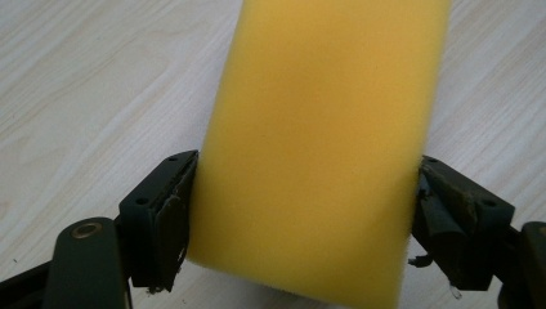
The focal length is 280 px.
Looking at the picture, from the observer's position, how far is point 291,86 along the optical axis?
8.5 centimetres

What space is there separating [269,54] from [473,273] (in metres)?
0.081

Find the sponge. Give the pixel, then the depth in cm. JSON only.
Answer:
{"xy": [316, 148], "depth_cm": 8.2}

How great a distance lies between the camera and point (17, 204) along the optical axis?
0.496 feet

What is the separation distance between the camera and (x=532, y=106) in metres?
0.136

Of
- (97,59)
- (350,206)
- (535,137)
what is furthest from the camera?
(97,59)

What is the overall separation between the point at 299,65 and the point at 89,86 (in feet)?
0.442

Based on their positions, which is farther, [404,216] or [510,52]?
[510,52]

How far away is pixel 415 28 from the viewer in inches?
3.34

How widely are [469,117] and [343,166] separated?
9.8 centimetres

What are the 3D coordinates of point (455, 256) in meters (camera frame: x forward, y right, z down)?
(0.069, 0.045, 0.025)

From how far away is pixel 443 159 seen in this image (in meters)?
0.136

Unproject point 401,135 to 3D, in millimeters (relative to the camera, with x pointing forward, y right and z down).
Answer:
(83, 38, -6)

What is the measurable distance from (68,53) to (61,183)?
7.6cm

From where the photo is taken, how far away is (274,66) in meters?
0.086

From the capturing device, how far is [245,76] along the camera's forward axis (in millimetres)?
88

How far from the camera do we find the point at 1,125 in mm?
159

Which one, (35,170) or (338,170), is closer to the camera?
(338,170)
